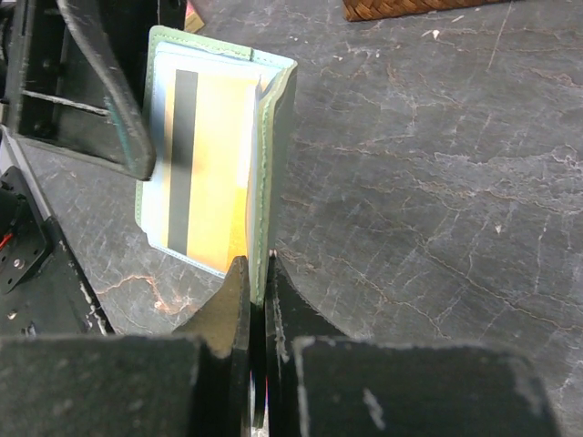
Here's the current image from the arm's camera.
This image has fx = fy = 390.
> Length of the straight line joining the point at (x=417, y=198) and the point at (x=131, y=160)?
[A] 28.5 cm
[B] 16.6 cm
B
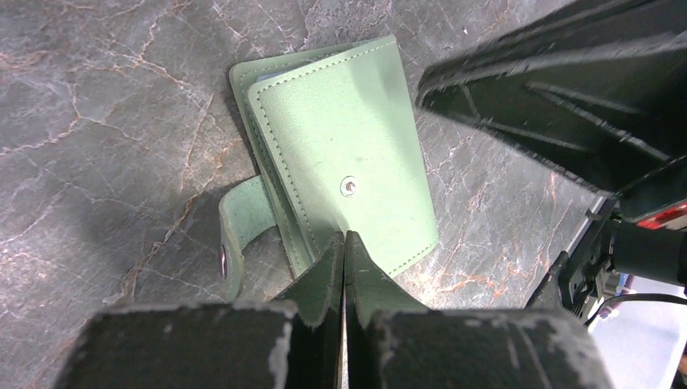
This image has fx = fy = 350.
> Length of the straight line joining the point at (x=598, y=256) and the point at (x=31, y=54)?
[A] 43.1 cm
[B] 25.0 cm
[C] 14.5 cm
A
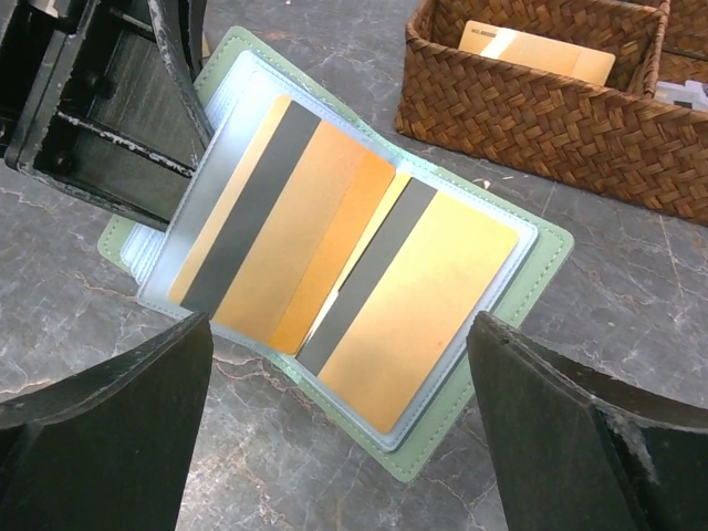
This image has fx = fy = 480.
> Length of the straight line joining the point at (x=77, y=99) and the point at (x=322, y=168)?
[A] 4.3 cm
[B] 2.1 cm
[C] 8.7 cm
C
